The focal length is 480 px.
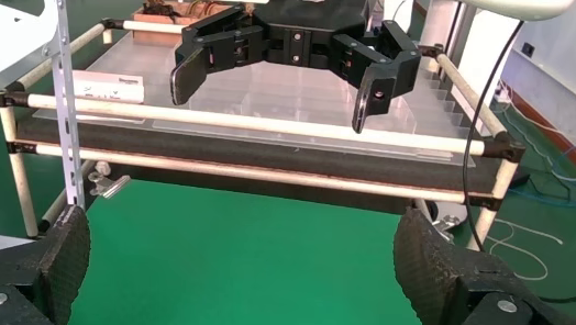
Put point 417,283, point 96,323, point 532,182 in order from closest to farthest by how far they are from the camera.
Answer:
1. point 417,283
2. point 96,323
3. point 532,182

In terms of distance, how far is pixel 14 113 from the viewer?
1000mm

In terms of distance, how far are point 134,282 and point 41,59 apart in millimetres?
307

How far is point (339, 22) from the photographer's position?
0.315 m

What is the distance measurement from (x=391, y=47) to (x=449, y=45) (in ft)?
5.567

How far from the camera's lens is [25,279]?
0.106 m

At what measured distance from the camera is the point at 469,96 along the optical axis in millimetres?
1234

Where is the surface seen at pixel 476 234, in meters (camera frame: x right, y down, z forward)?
(0.394, 0.156, 1.071)

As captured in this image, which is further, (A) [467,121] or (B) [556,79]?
(B) [556,79]

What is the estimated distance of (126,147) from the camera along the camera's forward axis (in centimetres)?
102.4

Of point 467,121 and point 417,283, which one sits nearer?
point 417,283

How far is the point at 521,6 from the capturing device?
1.810ft

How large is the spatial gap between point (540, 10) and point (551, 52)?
3.145 meters

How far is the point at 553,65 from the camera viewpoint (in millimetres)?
3272

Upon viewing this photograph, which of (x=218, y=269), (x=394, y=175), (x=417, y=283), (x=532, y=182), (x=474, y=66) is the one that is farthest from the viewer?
(x=532, y=182)

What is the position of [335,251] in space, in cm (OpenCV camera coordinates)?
(6.8, 13.4, 71.9)

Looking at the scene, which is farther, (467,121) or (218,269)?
(467,121)

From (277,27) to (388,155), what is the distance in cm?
75.2

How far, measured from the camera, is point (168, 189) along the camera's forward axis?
79.5 centimetres

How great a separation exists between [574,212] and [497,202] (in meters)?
1.761

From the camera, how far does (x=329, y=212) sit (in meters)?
0.804

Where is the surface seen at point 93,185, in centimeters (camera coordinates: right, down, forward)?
(-44.6, 5.1, 104.9)

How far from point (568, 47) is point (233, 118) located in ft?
9.361
